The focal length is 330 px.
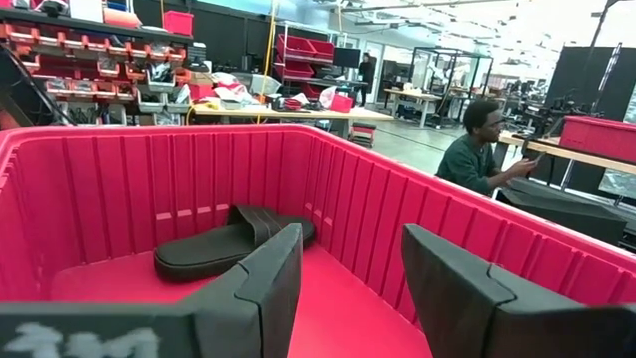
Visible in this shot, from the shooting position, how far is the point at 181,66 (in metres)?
2.010

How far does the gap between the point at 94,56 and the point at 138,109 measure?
342mm

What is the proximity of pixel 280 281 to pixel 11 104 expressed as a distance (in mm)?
613

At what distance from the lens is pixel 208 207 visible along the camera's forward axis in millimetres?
548

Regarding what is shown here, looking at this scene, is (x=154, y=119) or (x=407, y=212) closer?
(x=407, y=212)

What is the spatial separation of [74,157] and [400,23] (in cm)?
649.2

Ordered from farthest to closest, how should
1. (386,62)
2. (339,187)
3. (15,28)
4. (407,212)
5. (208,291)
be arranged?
(386,62), (15,28), (339,187), (407,212), (208,291)

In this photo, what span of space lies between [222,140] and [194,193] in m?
0.098

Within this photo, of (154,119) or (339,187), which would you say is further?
(154,119)

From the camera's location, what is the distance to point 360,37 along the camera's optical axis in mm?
6089

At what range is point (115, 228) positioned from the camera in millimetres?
473

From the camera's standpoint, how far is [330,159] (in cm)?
52.6

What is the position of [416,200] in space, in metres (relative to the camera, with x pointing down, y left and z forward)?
(0.026, -0.121, 0.393)

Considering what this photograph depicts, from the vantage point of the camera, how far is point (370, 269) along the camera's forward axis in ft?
1.555

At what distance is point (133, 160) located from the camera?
46.0cm

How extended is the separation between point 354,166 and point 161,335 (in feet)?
1.484

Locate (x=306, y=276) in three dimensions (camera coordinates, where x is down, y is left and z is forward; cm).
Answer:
(15.1, 1.8, 49.8)

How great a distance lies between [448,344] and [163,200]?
0.506 m

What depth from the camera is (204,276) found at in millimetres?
464

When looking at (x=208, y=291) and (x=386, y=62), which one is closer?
(x=208, y=291)

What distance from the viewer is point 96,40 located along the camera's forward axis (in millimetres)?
1732

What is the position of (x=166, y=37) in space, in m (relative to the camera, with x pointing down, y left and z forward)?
(-0.827, 0.885, 1.881)

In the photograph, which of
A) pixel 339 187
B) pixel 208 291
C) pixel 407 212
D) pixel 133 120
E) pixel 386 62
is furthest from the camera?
pixel 386 62
